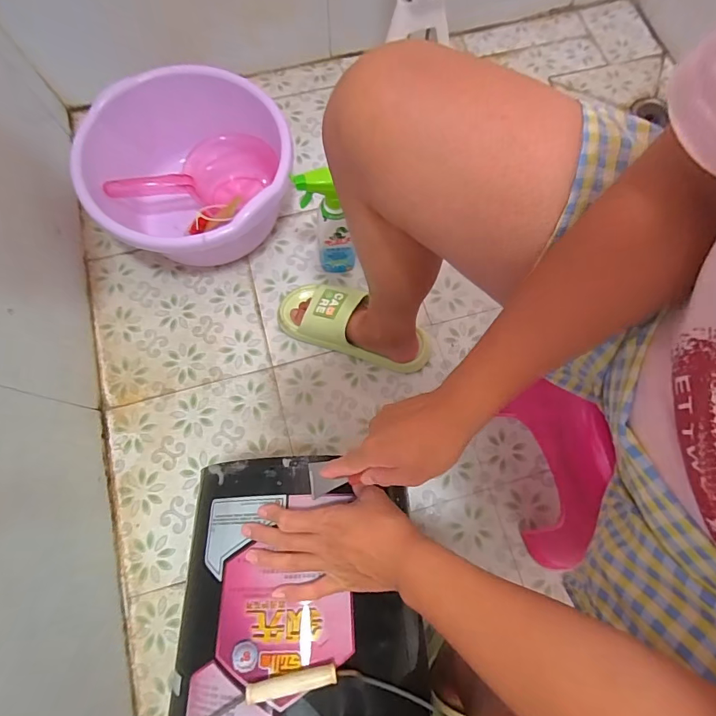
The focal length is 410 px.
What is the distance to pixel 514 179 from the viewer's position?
0.974 ft

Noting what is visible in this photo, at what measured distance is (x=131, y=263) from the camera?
793 millimetres

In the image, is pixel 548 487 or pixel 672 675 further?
pixel 548 487

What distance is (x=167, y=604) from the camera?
0.617 meters

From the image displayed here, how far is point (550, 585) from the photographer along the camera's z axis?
620 millimetres

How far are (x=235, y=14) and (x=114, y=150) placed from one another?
0.399 meters

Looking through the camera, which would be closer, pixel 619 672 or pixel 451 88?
pixel 619 672

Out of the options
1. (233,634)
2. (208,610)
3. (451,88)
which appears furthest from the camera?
(208,610)

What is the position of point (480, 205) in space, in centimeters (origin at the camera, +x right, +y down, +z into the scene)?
(9.3, -11.6, 31.0)

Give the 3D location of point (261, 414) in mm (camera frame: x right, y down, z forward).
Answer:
(-168, 99, 705)

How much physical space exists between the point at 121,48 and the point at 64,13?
0.103 m

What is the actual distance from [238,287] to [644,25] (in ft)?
3.863

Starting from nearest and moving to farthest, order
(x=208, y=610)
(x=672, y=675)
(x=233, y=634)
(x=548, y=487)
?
(x=672, y=675)
(x=233, y=634)
(x=208, y=610)
(x=548, y=487)

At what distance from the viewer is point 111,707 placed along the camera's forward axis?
1.821 feet

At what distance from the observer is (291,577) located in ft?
1.243

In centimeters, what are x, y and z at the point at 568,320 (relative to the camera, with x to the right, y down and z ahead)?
(13.9, -2.5, 26.9)

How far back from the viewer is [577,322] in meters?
0.268

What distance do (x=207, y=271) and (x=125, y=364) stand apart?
0.226m

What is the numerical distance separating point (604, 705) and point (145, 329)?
786 millimetres

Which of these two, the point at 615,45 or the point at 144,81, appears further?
the point at 615,45

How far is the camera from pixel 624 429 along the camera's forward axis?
0.296 meters

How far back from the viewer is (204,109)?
75.0 cm

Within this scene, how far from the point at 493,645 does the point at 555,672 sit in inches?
1.53
